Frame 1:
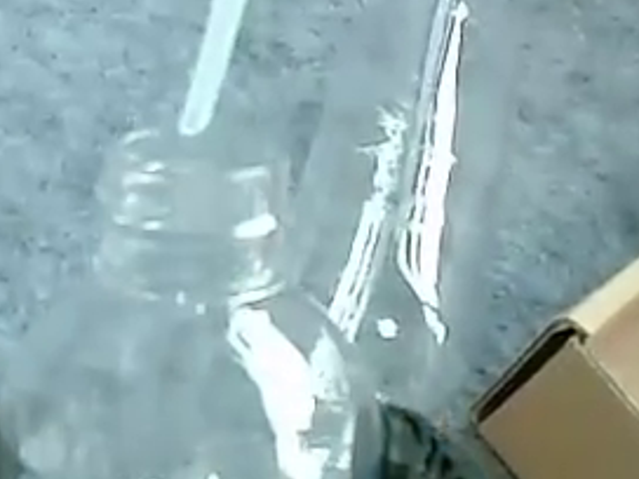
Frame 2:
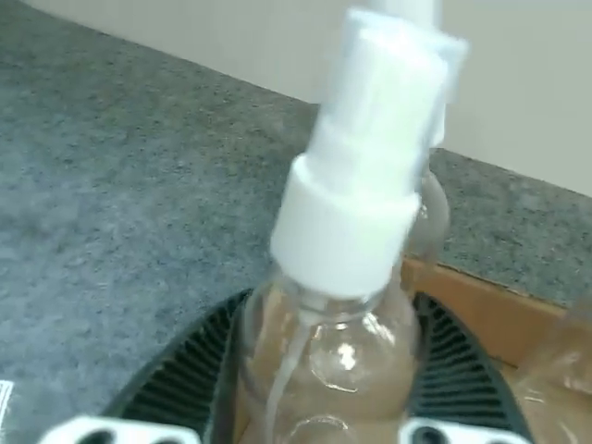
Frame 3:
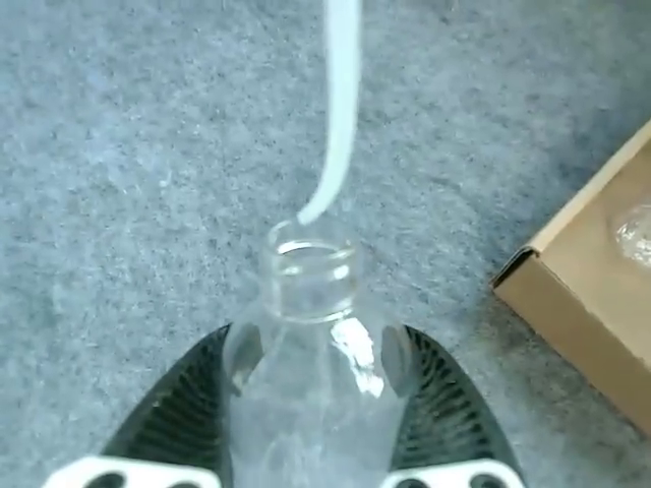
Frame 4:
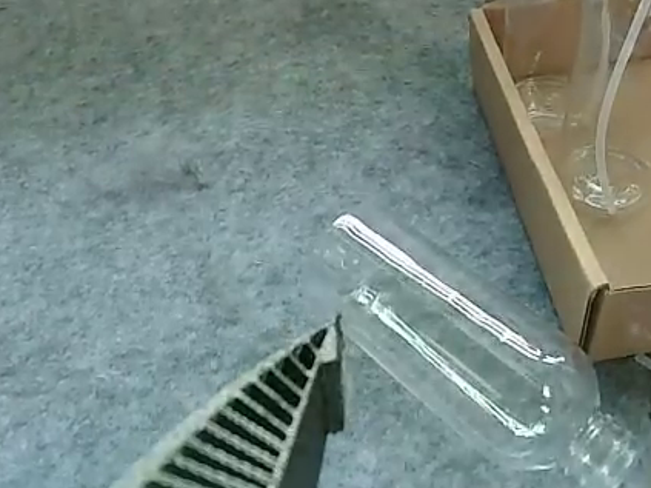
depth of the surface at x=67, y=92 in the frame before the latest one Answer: It's 9.3 in away.
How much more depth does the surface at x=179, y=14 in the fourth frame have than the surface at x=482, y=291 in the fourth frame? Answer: Around 5.7 in, I think.
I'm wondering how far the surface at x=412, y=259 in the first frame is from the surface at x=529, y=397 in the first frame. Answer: They're about 1.9 in apart.
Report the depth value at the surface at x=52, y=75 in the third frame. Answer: I'd say 9.5 in.
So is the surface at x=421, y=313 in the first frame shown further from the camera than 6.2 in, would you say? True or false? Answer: True.
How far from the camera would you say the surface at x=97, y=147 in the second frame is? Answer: Maybe 10.8 in.
